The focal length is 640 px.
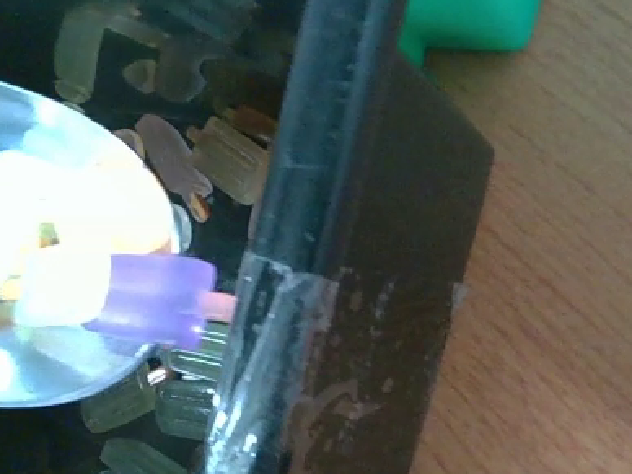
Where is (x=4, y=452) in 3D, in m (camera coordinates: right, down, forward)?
(-0.085, 0.059, 0.162)

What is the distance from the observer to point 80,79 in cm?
16.2

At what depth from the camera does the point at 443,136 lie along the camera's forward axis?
0.353 feet

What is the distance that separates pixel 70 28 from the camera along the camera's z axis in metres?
0.119

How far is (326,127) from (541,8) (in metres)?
0.092

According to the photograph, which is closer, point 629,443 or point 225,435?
point 225,435

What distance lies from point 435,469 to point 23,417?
0.121 metres

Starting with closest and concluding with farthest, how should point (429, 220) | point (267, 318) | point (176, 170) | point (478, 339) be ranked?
point (267, 318)
point (429, 220)
point (478, 339)
point (176, 170)

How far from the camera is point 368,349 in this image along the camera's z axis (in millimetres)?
98

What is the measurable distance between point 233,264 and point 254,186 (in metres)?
0.020

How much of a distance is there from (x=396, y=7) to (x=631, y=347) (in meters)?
0.085

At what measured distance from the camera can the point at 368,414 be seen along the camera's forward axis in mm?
104

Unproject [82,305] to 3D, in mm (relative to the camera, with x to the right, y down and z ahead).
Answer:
(-39, 11, 102)

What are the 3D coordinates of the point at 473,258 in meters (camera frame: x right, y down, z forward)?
(0.033, 0.005, 0.139)

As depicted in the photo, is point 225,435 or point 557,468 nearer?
point 225,435

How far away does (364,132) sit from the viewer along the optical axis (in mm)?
68

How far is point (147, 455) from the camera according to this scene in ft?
0.541

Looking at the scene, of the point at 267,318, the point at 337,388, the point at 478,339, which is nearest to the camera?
the point at 267,318

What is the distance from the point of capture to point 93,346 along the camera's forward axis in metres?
0.116

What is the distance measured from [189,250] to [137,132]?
3.8 cm

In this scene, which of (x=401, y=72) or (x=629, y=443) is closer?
(x=401, y=72)

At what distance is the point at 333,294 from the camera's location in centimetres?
6.9

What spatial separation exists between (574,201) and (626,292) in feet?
0.065
